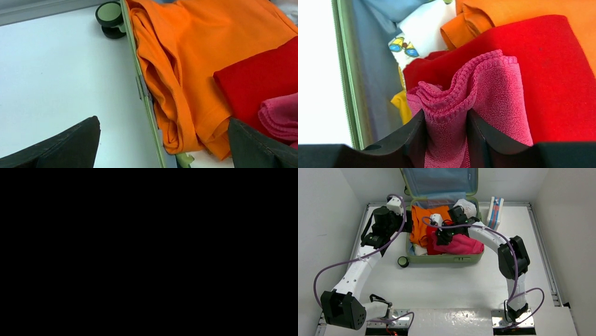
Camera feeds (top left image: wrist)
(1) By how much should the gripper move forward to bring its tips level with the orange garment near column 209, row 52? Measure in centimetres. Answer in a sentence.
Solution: Along where the gripper points, the separation between its tips and the orange garment near column 209, row 52 is 21.6 centimetres.
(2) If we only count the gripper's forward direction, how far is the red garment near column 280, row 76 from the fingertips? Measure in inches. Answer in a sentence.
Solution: To be level with the red garment near column 280, row 76, the gripper must still advance 5.4 inches.
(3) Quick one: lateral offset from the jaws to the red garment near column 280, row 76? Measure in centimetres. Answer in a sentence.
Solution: Measured left/right from the fingertips, the red garment near column 280, row 76 sits 14.9 centimetres right.
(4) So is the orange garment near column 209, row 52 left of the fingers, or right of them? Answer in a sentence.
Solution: From the hand's current position, the orange garment near column 209, row 52 is to the right.
